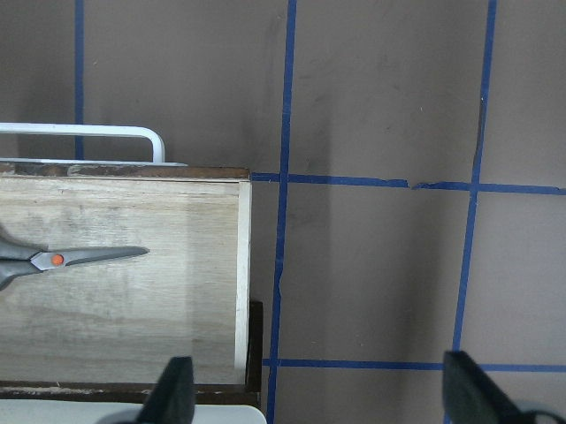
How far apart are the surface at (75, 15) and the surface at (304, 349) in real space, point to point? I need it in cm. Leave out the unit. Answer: 48.5
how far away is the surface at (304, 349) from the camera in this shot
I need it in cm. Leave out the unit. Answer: 53.2
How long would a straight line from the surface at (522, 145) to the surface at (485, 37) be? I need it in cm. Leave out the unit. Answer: 13.7
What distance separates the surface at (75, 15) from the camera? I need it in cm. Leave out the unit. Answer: 46.4
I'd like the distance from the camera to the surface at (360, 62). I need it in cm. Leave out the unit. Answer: 48.3
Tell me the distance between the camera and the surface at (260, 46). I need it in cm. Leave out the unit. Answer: 47.6
